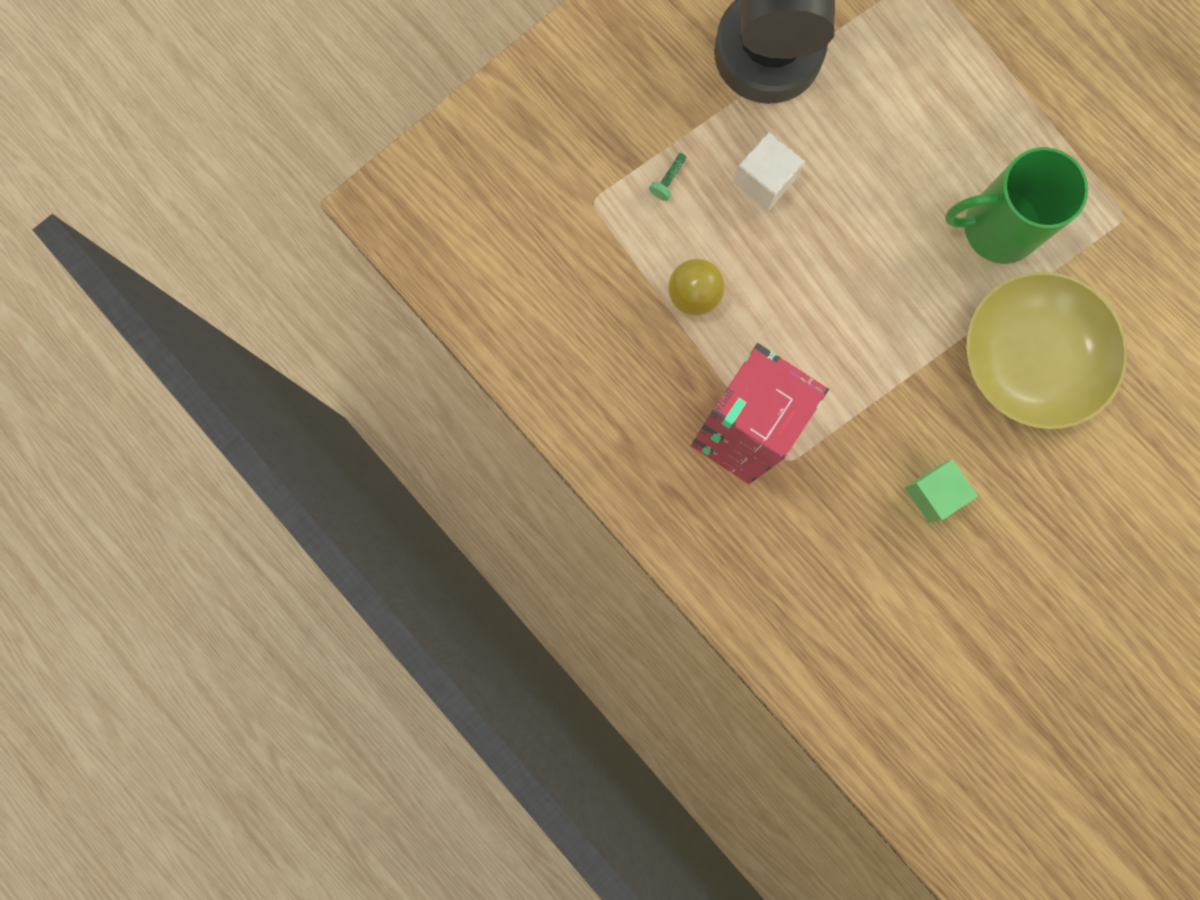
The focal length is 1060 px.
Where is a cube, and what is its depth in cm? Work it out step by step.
Pixel: (768, 171)
Opposite edges: (748, 195), (787, 147)
Apparent span = sqrt((787 - 748)**2 + (195 - 147)**2) = 62 px
True span ~ 6.0 cm
Depth = focal length * true span / apparent span = 1060 * 6.0 / 62 = 102.6 cm
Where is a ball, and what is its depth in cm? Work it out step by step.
Pixel: (696, 287)
Opposite edges: (668, 287), (724, 287)
Apparent span = 724 - 668 = 56 px
True span ~ 5.5 cm
Depth = focal length * true span / apparent span = 1060 * 5.5 / 56 = 104.1 cm
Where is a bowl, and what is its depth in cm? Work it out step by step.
Pixel: (1046, 350)
Opposite edges: (967, 350), (1126, 350)
Apparent span = 1126 - 967 = 159 px
True span ~ 15.6 cm
Depth = focal length * true span / apparent span = 1060 * 15.6 / 159 = 104.0 cm
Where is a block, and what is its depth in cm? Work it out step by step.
Pixel: (941, 491)
Opposite edges: (918, 507), (963, 477)
Apparent span = sqrt((963 - 918)**2 + (507 - 477)**2) = 54 px
True span ~ 5.1 cm
Depth = focal length * true span / apparent span = 1060 * 5.1 / 54 = 100.1 cm
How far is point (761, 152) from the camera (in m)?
1.06
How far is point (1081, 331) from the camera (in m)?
1.08
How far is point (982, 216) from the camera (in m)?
1.05
